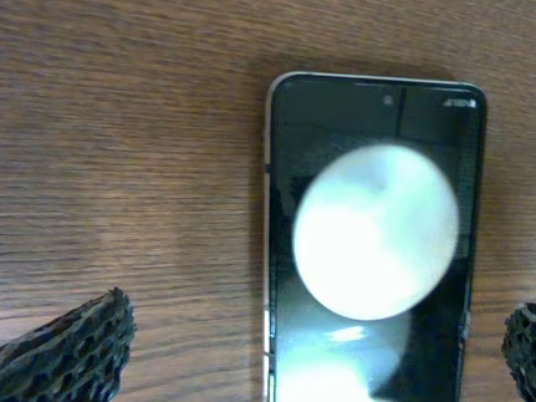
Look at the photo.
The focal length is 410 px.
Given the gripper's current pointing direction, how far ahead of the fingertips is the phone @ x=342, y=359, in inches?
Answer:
Counting only the direction the gripper points, the phone @ x=342, y=359 is ahead of the jaw tips by 0.8 inches.
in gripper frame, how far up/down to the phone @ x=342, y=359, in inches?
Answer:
The gripper's vertical error to the phone @ x=342, y=359, expressed in its own frame, is 1.5 inches down.
